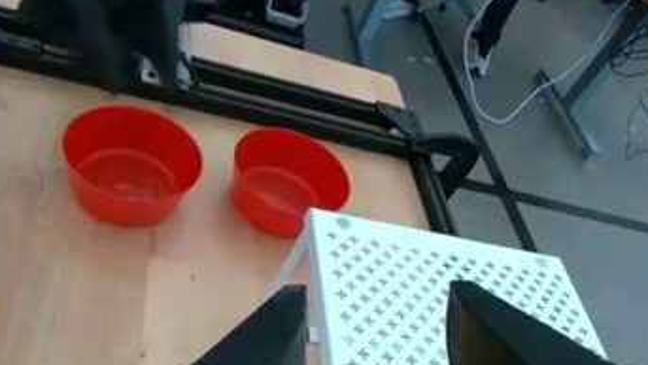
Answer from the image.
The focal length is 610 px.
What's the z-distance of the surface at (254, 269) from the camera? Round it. 54 centimetres
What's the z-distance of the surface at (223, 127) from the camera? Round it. 67 centimetres
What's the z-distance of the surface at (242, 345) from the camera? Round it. 8 centimetres
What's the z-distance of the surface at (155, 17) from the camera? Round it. 39 centimetres
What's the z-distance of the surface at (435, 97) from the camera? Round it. 280 centimetres
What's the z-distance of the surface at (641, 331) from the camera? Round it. 215 centimetres
